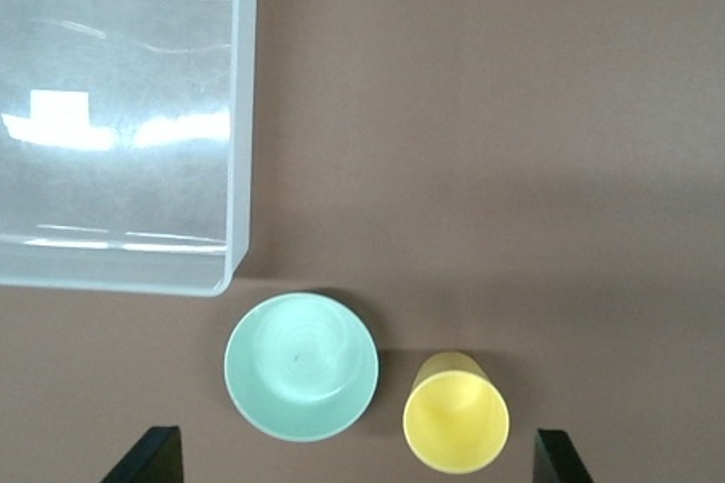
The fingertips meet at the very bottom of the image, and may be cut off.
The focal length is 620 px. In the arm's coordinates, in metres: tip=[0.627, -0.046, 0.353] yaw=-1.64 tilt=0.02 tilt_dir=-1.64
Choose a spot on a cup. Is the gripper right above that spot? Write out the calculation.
Cup: pixel (457, 414)
Spot straight below the gripper: (376, 271)
Offset right in the image ~ 0.065 m
Offset up in the image ~ -0.119 m
Image right, in the arm's axes = (cos(yaw), sin(yaw)) = (cos(-1.64), sin(-1.64)) = (-0.069, -0.998)
Image up, in the arm's axes = (-sin(yaw), cos(yaw)) = (0.998, -0.069)
Move = offset right * image right + offset up * image up = 0.065 * (-0.069, -0.998) + (-0.119) * (0.998, -0.069) = (-0.123, -0.057) m
Goal = tip + move = (0.627, -0.046) + (-0.123, -0.057) = (0.504, -0.103) m
Length of the move = sqrt((-0.123)**2 + (-0.057)**2) = 0.136 m
Lined up (within 0.02 m)? 0.136 >= 0.02, so no
